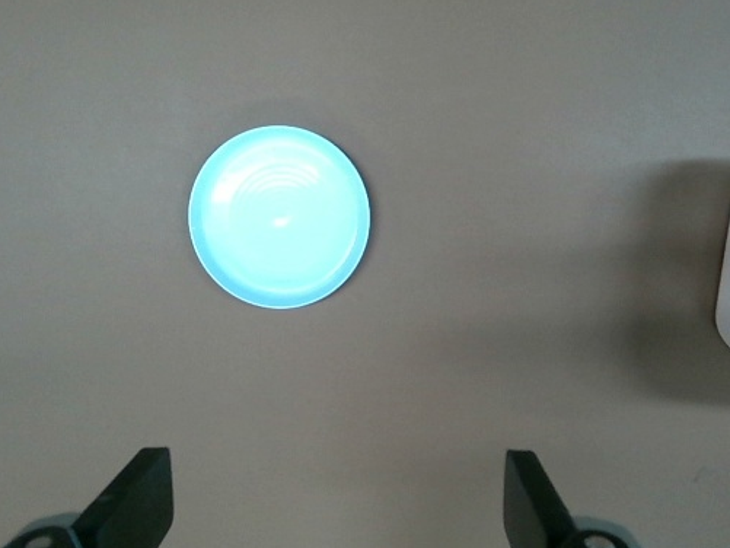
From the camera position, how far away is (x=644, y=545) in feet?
2.025

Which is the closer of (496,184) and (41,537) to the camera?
(41,537)

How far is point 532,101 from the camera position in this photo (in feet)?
1.862

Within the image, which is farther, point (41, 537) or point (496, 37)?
point (496, 37)

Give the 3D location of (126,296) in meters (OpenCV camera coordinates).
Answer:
(-0.258, 0.024, 0.612)

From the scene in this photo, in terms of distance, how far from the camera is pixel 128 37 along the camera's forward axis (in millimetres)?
579

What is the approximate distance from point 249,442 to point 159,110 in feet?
1.208

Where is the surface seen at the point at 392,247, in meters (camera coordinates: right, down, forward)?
(0.029, -0.028, 0.591)

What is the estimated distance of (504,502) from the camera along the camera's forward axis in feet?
0.503

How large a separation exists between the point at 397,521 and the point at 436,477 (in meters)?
0.067

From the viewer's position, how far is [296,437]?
0.621 m

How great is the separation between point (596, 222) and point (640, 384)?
0.180 meters

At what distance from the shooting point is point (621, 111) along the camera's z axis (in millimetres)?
565

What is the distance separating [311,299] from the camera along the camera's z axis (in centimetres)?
58.6

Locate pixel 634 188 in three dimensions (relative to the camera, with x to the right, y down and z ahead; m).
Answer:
(0.277, -0.088, 0.573)

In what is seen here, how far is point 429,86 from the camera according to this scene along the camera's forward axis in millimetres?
571

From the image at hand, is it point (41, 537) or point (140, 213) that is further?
point (140, 213)

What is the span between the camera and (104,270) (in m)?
0.609

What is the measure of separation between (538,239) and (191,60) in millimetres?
403

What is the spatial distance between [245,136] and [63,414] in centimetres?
37.1

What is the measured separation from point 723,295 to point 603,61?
0.263 metres
